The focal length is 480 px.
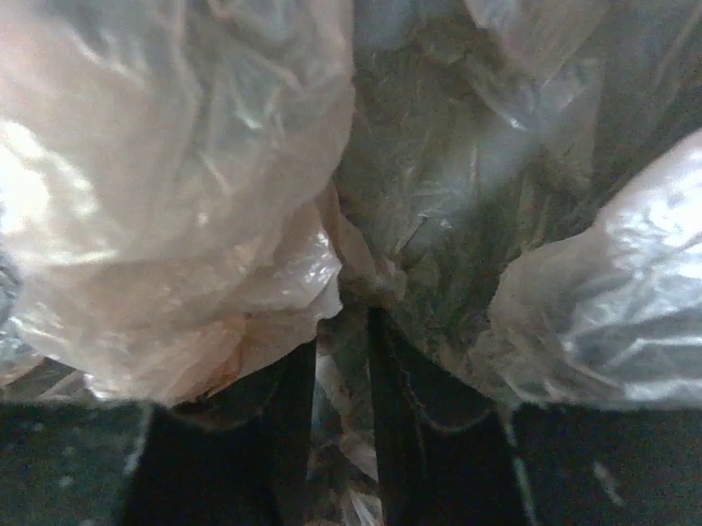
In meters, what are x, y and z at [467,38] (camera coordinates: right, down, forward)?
(0.024, -0.045, 0.095)

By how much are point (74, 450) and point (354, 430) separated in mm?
123

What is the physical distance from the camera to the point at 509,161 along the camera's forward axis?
0.111 meters

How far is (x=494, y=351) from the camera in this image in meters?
0.123

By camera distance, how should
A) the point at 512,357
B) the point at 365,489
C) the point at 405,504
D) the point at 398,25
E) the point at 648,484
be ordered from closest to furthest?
the point at 648,484 → the point at 405,504 → the point at 398,25 → the point at 512,357 → the point at 365,489

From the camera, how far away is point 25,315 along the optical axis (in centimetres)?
8.1

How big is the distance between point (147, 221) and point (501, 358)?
0.297 feet

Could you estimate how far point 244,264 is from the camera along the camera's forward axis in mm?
87

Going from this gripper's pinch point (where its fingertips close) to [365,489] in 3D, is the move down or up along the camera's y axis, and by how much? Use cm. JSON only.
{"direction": "down", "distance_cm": 5.4}

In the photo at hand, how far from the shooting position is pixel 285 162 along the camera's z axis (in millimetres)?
84

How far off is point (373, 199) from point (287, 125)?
0.037 meters

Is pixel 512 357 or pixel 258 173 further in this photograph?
pixel 512 357

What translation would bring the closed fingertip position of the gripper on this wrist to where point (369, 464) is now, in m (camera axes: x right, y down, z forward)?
(0.009, 0.046, -0.001)

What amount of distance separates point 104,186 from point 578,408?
73mm

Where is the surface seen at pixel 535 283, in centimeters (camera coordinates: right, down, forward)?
(4.1, 0.4, 10.5)

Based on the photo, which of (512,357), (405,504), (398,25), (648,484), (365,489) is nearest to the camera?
(648,484)

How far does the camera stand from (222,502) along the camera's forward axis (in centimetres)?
5.3

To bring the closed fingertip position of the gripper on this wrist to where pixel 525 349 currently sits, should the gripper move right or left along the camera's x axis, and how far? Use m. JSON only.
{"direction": "right", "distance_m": 0.045}

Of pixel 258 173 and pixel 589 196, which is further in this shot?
pixel 589 196

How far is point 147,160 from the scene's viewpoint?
76 millimetres

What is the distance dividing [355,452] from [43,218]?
110 mm

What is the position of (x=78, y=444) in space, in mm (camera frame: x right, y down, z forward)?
(-18, 12, 31)

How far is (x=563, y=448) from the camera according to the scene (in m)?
0.031

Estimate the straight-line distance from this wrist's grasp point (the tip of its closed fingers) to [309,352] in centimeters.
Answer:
3.2

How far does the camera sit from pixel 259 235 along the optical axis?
87mm
